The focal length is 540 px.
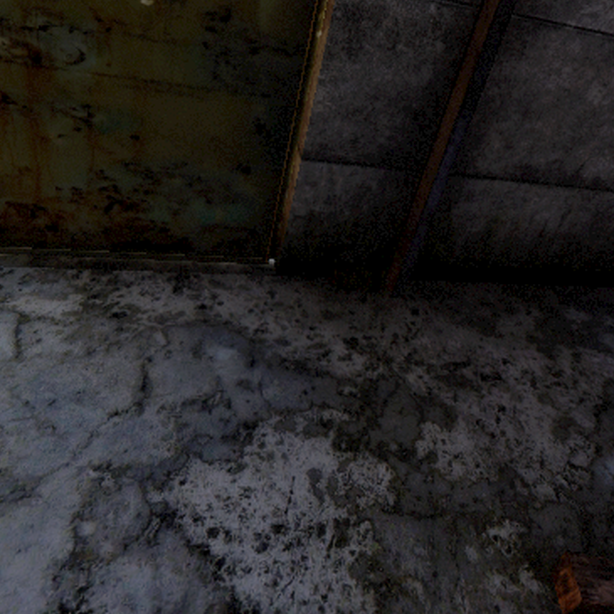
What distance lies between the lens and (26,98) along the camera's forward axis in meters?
3.62

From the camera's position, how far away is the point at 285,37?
11.6ft

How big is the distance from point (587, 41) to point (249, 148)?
2723 mm

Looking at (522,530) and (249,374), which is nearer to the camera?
(522,530)

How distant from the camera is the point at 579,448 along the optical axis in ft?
13.3

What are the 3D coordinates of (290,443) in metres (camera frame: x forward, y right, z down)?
(3.66, -0.09, 0.84)

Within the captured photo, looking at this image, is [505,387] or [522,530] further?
[505,387]

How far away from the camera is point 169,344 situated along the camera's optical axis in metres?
4.05

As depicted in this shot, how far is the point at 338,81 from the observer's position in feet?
11.9

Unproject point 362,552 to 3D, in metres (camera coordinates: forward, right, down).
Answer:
(3.25, 0.33, 1.33)

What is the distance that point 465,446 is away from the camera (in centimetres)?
387

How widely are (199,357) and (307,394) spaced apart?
31.9 inches

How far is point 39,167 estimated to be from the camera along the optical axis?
3.99 metres

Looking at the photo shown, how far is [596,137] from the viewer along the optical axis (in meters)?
4.28

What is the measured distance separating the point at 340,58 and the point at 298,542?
9.87 ft

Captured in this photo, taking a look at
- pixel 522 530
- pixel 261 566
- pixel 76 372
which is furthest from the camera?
pixel 76 372

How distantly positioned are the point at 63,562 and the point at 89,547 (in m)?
0.12

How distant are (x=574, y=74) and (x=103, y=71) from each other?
11.5 feet

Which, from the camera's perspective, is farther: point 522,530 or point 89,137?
point 89,137

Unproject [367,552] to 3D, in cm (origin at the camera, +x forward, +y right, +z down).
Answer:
(325, 35, 133)

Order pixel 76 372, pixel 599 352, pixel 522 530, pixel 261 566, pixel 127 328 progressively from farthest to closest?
pixel 599 352
pixel 127 328
pixel 76 372
pixel 522 530
pixel 261 566

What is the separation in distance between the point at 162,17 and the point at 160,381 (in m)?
2.41

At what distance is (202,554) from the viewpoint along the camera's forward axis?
311 cm
